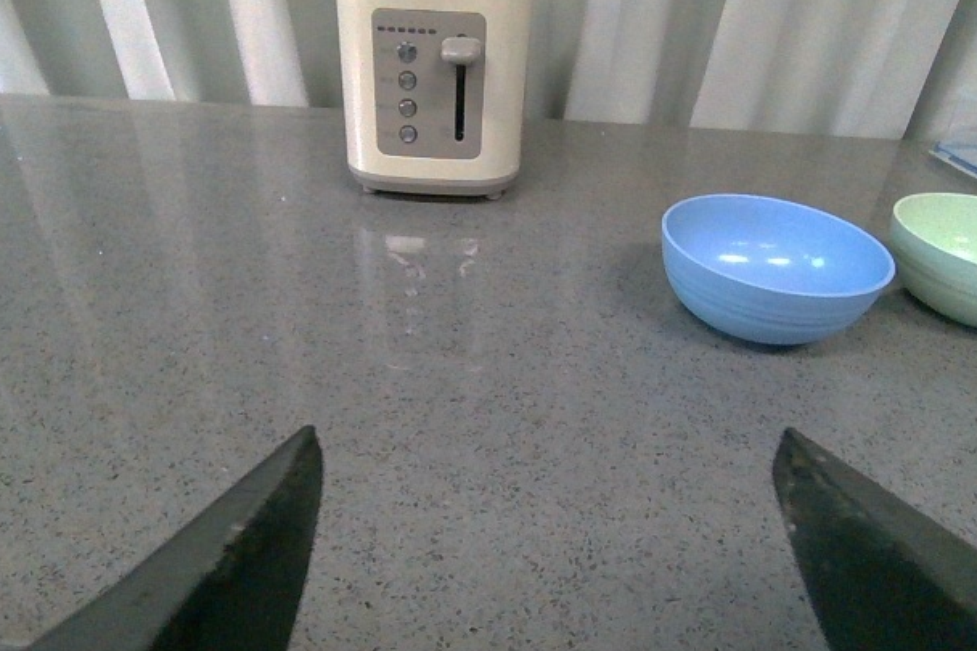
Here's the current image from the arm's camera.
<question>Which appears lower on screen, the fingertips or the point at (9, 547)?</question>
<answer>the point at (9, 547)</answer>
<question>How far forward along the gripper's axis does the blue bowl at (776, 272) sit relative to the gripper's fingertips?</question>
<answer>31.3cm</answer>
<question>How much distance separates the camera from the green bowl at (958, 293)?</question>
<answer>39.6cm</answer>
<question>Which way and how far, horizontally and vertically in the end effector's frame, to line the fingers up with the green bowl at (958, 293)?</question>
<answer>right: 28.9cm and down: 11.7cm</answer>
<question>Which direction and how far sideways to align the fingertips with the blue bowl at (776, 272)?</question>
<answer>right: 19.2cm</answer>
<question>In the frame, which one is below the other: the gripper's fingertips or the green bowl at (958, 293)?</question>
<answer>the gripper's fingertips</answer>
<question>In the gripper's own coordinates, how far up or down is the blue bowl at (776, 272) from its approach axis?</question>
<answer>down: 12.3cm</answer>
